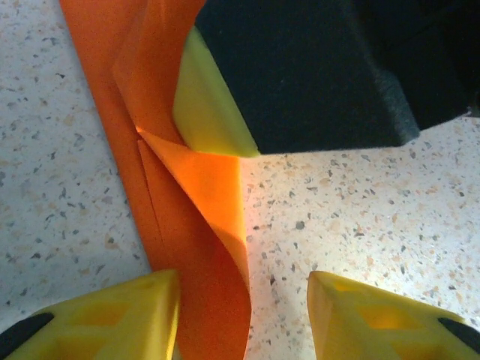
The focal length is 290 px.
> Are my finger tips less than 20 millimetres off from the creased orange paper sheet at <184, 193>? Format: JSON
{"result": false}
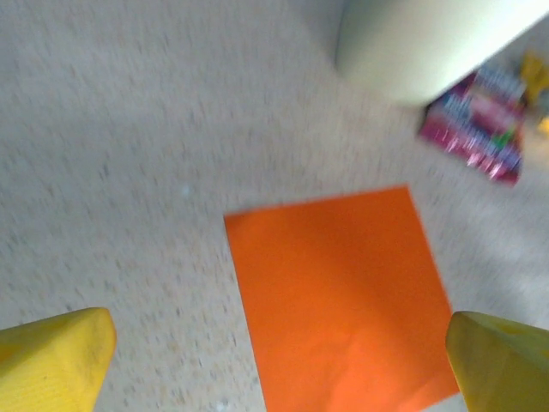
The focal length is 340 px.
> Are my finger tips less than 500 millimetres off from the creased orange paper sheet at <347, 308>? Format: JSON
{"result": true}
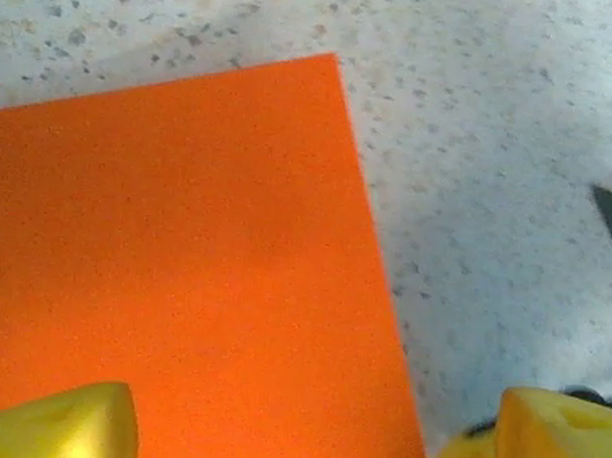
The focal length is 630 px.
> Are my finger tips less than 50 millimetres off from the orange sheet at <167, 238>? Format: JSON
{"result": false}
